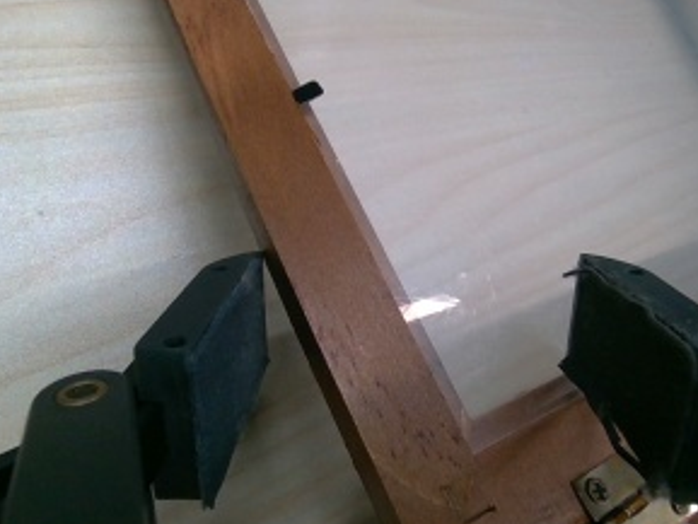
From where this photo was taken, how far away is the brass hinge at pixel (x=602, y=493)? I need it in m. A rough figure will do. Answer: Looks like 0.09 metres.
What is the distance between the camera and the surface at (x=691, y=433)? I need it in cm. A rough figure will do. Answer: Depth: 7 centimetres.
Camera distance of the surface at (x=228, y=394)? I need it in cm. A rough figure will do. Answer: Somewhere near 8 centimetres.
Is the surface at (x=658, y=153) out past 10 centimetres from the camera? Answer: yes
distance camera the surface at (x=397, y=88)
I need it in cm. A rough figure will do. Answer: Maybe 17 centimetres.
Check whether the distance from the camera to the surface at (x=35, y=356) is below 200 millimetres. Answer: yes
